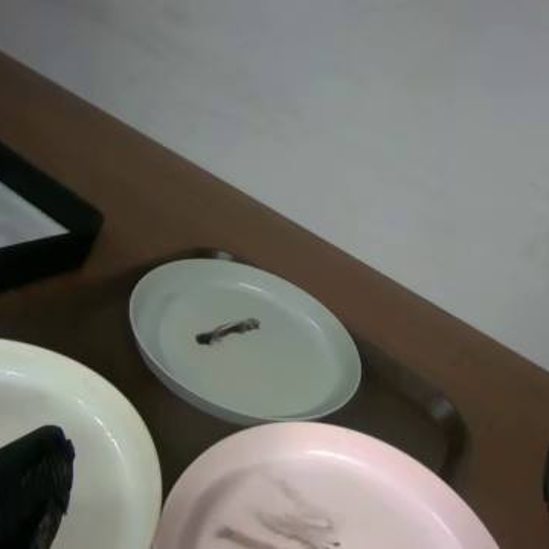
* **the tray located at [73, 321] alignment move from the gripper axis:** 165 mm left and 105 mm down
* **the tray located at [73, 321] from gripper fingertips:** 302 mm
